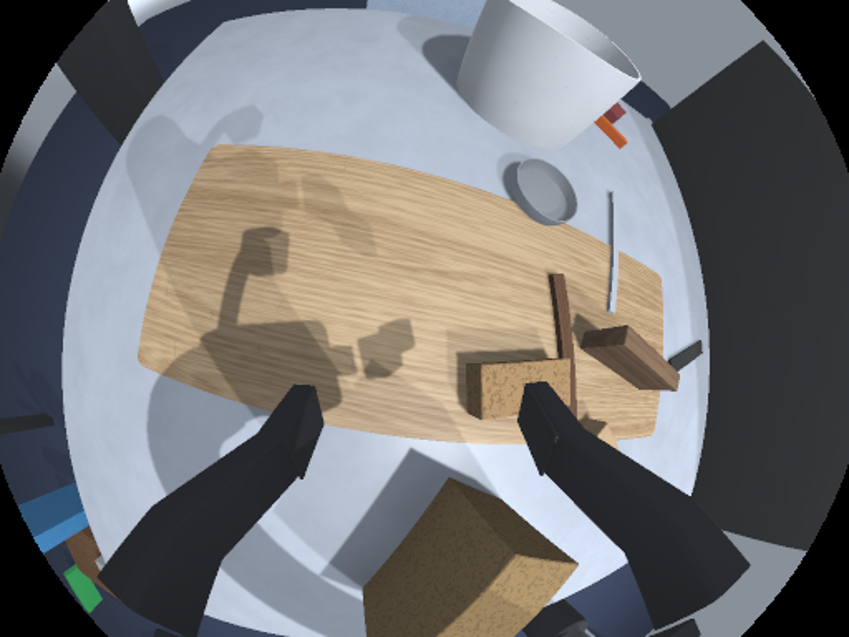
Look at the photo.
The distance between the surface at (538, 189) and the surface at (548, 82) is 4.6 inches.
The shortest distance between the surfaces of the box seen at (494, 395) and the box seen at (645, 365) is 1.6 inches.
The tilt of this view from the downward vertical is 15°.
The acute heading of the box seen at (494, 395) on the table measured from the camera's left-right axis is 1°.
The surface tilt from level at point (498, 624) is 0°.
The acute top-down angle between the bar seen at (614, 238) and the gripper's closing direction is 71°.
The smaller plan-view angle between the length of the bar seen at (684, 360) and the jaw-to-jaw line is 9°.
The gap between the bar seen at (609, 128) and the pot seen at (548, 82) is 2.7 inches.
